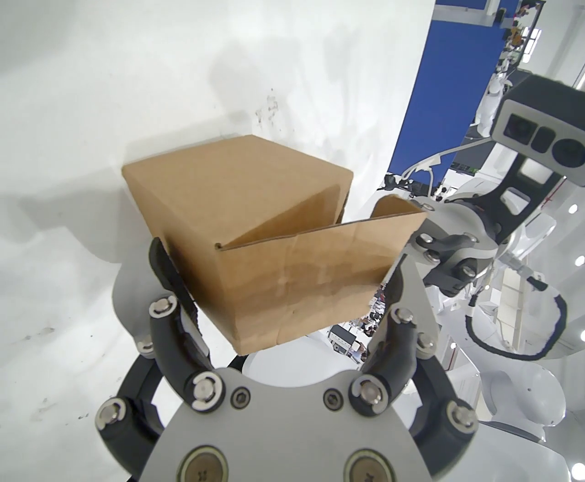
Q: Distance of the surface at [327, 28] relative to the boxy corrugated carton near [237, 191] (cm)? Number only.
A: 18
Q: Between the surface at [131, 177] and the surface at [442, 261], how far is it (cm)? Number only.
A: 18
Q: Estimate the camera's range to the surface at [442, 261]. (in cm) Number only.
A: 14
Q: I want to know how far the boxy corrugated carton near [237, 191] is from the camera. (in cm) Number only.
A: 9
